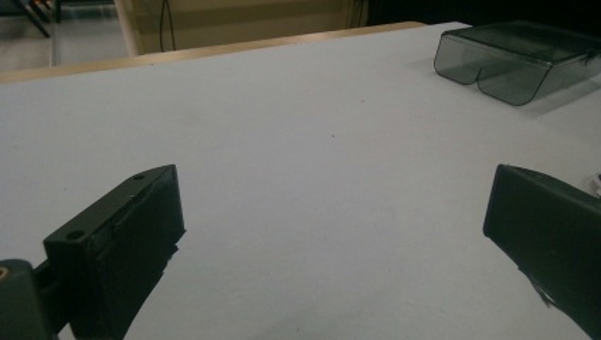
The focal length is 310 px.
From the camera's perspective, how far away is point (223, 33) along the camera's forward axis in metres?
1.492

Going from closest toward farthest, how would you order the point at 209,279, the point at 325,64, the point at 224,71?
1. the point at 209,279
2. the point at 224,71
3. the point at 325,64

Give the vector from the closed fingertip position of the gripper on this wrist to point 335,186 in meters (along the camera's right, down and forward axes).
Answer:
(0.014, 0.009, 0.096)

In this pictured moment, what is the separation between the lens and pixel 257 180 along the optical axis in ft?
0.681

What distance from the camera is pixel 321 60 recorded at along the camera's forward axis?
1.339 ft

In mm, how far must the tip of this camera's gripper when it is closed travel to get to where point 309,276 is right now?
65

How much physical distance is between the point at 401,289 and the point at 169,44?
61.00 inches

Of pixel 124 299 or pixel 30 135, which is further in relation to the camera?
pixel 30 135

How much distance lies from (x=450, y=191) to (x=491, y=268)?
0.197 ft

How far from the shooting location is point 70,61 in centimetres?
210.7

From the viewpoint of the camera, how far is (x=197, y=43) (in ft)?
4.774

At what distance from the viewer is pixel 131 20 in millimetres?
1285

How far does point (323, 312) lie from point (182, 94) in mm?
252

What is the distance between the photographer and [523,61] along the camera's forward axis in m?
0.304

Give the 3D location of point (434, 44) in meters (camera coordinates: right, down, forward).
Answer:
(0.218, -0.205, 0.499)

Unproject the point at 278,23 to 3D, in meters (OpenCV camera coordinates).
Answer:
(-0.112, -0.750, 1.565)

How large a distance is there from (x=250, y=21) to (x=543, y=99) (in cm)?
144.2

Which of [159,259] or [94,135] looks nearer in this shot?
[159,259]

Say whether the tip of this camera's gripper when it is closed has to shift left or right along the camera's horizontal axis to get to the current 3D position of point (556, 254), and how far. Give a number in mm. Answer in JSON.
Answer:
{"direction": "right", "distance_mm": 51}

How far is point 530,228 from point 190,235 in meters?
0.150

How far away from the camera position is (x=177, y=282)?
0.476ft

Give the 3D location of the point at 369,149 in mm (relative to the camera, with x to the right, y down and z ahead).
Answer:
(55, -17, 246)

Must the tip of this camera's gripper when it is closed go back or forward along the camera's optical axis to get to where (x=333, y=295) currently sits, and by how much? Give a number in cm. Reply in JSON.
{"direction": "forward", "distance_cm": 3.3}

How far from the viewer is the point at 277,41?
53.2 centimetres

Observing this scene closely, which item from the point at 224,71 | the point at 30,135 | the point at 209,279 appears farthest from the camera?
the point at 224,71

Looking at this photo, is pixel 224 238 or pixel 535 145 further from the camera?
pixel 535 145

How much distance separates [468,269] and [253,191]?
13.0cm
